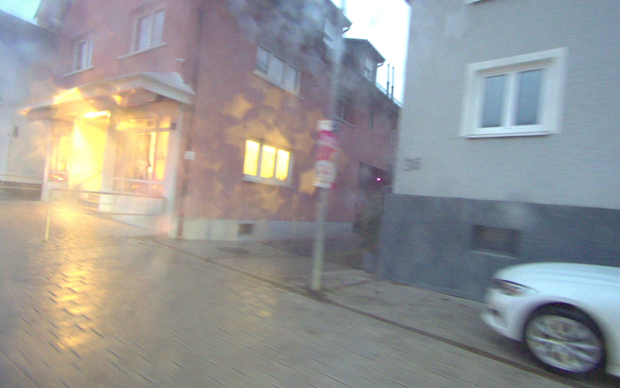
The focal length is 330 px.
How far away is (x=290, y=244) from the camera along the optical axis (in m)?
11.7

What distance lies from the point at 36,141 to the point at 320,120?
17498 mm

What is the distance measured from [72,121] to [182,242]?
7322 millimetres

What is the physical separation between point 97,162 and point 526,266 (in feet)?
42.3

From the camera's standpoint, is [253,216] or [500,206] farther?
[253,216]

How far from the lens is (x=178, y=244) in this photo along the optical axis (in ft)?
26.4

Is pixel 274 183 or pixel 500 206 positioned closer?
pixel 500 206

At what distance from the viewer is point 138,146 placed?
9531mm

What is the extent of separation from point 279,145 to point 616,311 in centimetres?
982

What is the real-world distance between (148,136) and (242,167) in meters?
3.50

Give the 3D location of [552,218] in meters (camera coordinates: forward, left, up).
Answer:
(4.97, -3.64, -0.36)

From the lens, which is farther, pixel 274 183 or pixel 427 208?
pixel 274 183

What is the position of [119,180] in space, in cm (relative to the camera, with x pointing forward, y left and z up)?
(1011, 574, 38)

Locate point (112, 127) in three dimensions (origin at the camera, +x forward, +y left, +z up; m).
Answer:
(9.96, 5.84, 1.88)

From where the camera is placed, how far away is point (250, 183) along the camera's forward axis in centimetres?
1050

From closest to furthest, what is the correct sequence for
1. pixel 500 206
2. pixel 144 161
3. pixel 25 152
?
pixel 500 206 < pixel 144 161 < pixel 25 152

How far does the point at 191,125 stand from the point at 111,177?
3.52 meters

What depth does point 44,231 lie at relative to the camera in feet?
23.9

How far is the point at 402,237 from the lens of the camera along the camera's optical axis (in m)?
6.51

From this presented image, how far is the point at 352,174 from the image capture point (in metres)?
16.0

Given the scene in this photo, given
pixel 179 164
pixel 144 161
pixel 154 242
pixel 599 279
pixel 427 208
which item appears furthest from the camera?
pixel 144 161

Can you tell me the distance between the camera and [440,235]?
237 inches

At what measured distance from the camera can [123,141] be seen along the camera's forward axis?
10230 mm
